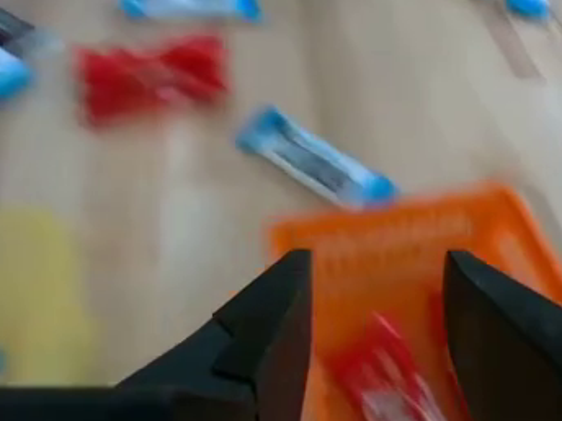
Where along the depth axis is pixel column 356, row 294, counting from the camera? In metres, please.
Roughly 0.254 metres.
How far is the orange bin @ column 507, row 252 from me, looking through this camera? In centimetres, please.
Roughly 22.9 centimetres.
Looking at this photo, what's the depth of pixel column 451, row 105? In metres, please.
Roughly 0.343 metres.
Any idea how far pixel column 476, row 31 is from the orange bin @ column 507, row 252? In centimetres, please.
Roughly 23.3 centimetres.
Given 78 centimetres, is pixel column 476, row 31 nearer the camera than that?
Yes.
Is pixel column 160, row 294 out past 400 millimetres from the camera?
No.
